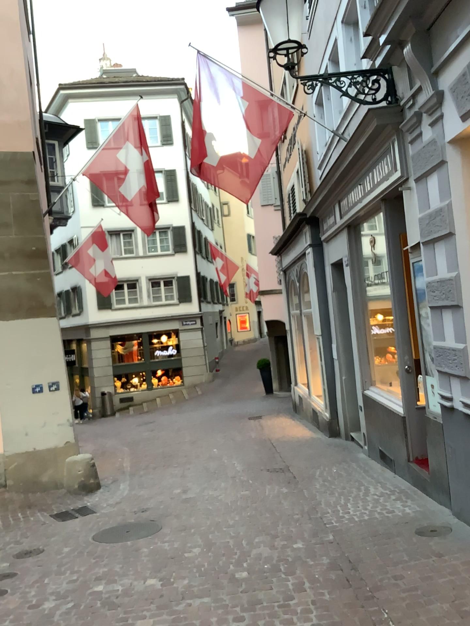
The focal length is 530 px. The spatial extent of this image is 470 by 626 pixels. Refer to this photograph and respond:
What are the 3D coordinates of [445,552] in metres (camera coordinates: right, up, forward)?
(1.52, -1.78, 3.79)

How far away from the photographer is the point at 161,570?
4016mm

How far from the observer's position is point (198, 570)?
394 cm

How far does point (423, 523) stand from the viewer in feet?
14.4

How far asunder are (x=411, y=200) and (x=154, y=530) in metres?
3.80

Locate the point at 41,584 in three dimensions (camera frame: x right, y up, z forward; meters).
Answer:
(-1.45, -2.11, 3.98)

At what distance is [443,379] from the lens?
4434 mm

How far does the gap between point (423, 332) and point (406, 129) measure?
177 cm

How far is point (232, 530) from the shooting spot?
4.73m

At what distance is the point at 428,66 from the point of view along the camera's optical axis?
4.00 m

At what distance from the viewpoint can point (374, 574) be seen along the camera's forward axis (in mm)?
3580

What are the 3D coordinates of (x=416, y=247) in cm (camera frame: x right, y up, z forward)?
(155, 51, 449)

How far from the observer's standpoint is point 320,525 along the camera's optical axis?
4641 millimetres

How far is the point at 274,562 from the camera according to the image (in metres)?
3.95
